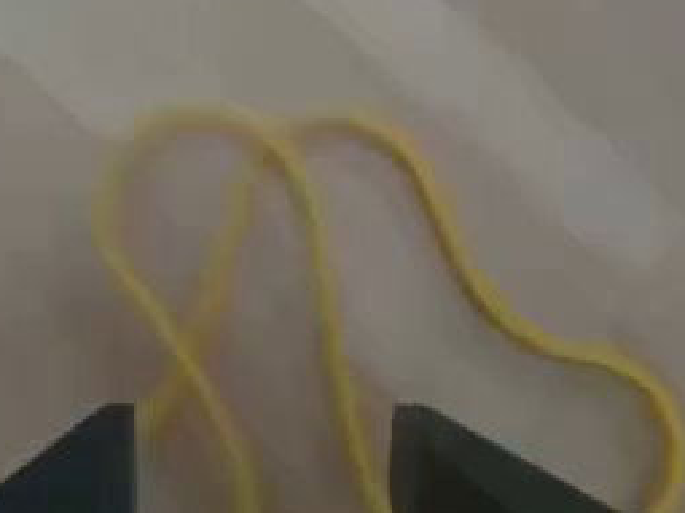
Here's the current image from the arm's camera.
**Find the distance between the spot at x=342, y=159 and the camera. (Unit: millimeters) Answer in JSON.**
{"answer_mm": 114}

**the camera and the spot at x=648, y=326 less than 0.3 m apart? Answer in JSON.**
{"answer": true}

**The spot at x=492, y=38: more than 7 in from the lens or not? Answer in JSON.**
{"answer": false}

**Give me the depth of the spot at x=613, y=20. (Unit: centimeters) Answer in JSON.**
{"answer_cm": 12.4}

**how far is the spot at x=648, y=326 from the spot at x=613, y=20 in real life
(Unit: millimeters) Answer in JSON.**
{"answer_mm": 40}

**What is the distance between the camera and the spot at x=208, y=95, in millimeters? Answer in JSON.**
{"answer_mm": 110}

